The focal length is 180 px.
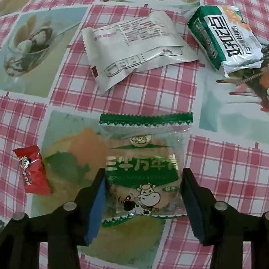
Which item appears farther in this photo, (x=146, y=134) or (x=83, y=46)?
(x=83, y=46)

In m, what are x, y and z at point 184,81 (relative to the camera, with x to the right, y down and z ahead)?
(0.041, -0.044, 0.137)

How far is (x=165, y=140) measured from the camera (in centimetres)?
11.4

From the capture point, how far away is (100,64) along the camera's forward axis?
13.1cm

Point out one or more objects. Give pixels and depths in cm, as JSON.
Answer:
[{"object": "red candy", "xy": [33, 170], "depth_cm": 12.2}, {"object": "white pack", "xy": [135, 50], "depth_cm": 12.5}, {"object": "green pack", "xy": [226, 37], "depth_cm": 11.3}, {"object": "cloth", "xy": [230, 180], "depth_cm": 12.2}, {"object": "biscuit pack", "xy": [142, 175], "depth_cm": 10.5}]

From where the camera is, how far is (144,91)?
139mm

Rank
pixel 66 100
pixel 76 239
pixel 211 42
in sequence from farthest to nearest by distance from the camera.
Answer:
1. pixel 66 100
2. pixel 211 42
3. pixel 76 239

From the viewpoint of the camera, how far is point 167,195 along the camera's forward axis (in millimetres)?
103

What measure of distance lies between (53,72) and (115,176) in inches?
4.53

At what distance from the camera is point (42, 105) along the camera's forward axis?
145 mm

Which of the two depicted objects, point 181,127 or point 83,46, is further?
point 83,46

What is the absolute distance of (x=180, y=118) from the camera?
0.116 meters

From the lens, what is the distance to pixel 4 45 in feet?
0.543

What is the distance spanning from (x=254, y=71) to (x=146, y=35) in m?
0.108

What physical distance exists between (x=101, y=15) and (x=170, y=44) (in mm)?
90

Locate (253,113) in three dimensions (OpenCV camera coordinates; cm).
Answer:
(10.3, -1.8, 12.8)

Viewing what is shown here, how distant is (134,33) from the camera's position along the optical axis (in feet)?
0.422

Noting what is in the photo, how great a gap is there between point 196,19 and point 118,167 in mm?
134
